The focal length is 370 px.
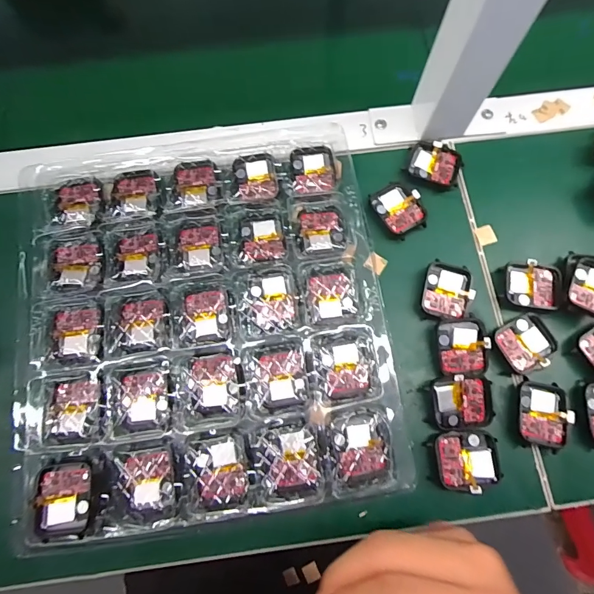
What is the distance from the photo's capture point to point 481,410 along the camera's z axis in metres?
0.269

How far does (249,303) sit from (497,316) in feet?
0.636

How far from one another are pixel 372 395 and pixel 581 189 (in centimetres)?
26.0

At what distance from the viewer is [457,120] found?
0.313 metres

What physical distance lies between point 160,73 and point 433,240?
20.21 inches

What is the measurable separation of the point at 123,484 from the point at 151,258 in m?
0.160

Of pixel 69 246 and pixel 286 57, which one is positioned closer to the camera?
pixel 69 246

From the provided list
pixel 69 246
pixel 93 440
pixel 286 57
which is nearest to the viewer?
pixel 93 440

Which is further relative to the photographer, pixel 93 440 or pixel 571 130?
pixel 571 130

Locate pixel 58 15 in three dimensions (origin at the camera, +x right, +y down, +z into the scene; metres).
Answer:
(-0.499, -0.589, 0.781)

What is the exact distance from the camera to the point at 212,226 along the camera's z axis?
0.296 m

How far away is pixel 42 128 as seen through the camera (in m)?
0.349

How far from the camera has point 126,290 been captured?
0.920 feet

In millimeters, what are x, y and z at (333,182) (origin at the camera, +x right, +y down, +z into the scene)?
(30, -94, 308)

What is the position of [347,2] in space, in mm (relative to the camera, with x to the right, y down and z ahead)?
(87, -510, 649)

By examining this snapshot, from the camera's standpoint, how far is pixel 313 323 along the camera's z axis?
278 mm

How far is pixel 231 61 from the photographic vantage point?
2.293ft

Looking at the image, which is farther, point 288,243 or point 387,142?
point 387,142

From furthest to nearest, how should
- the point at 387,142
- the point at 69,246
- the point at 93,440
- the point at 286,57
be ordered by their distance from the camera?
1. the point at 286,57
2. the point at 387,142
3. the point at 69,246
4. the point at 93,440

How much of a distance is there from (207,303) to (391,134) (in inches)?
8.65

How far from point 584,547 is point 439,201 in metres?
0.894

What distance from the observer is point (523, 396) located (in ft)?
0.883

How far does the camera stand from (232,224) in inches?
11.65
